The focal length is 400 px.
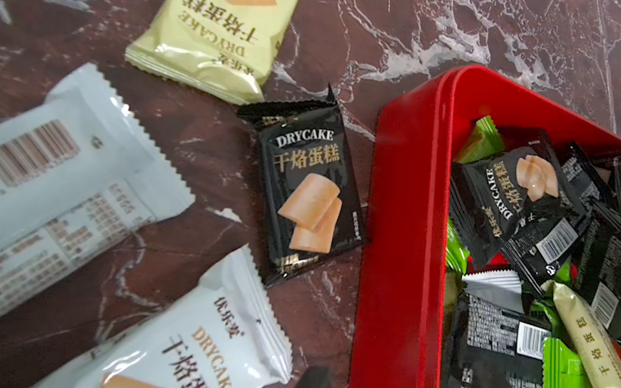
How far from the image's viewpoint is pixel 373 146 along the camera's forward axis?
0.707 feet

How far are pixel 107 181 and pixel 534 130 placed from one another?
21.9cm

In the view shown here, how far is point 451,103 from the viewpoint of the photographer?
0.162 metres

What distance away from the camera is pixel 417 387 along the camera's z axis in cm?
15.3

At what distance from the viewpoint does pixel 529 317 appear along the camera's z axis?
0.216 metres

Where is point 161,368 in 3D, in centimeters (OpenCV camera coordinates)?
(-4.8, 5.4, 15.8)

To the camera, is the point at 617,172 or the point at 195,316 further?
the point at 617,172

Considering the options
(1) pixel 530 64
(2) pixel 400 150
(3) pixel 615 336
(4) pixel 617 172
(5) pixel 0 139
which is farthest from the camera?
(1) pixel 530 64

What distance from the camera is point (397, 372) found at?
16.5 cm

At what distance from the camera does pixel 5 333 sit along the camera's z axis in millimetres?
157

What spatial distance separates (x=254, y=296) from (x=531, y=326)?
5.82 inches

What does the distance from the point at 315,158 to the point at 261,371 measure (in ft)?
0.268

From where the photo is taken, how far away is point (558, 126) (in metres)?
0.218

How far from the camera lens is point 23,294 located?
14.4 cm

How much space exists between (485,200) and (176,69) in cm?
15.6

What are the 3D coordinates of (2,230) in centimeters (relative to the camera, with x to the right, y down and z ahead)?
(-8.8, 0.9, 14.4)

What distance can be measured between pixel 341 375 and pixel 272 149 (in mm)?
104

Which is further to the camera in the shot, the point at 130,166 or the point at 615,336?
the point at 615,336

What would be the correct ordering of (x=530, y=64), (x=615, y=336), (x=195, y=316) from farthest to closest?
(x=530, y=64)
(x=615, y=336)
(x=195, y=316)

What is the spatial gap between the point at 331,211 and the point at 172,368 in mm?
78

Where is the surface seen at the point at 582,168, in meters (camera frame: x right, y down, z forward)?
(0.176, -0.014, 0.230)

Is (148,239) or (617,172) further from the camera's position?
(617,172)

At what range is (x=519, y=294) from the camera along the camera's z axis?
0.234 m
